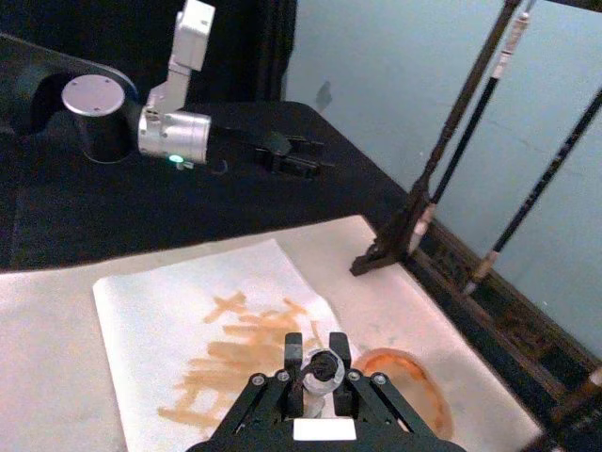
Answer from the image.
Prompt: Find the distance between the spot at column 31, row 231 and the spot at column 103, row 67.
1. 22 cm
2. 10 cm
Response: 1. 22 cm

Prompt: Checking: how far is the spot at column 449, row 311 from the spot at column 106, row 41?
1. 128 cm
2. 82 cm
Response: 2. 82 cm

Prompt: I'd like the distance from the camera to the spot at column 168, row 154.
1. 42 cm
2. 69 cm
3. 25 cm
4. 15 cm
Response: 1. 42 cm

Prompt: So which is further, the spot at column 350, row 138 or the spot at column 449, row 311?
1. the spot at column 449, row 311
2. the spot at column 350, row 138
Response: 2. the spot at column 350, row 138

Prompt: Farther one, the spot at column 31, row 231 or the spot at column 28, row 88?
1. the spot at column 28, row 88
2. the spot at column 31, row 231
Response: 2. the spot at column 31, row 231

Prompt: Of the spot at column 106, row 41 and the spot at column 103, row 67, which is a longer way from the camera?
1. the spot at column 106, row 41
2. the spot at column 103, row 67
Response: 1. the spot at column 106, row 41

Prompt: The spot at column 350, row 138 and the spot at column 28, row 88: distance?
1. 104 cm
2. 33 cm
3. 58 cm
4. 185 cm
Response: 3. 58 cm

